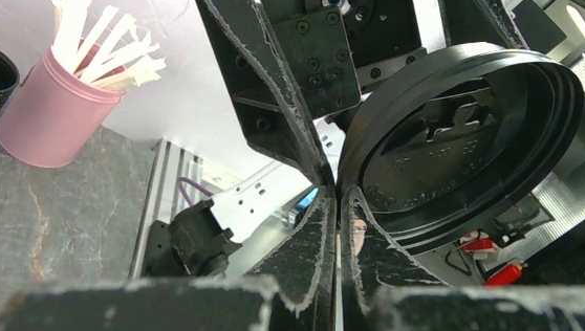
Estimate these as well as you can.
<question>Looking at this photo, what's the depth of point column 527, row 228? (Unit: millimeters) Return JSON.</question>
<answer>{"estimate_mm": 3912}</answer>
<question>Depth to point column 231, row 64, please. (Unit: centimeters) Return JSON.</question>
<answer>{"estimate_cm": 20.2}</answer>
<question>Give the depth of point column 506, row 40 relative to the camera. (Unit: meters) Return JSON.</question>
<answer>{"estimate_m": 0.160}</answer>
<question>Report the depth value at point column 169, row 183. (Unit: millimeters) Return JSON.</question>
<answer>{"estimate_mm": 819}</answer>
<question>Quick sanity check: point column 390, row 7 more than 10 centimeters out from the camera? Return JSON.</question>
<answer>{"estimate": true}</answer>
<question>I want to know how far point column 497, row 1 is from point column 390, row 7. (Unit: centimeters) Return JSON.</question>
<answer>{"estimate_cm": 6.4}</answer>
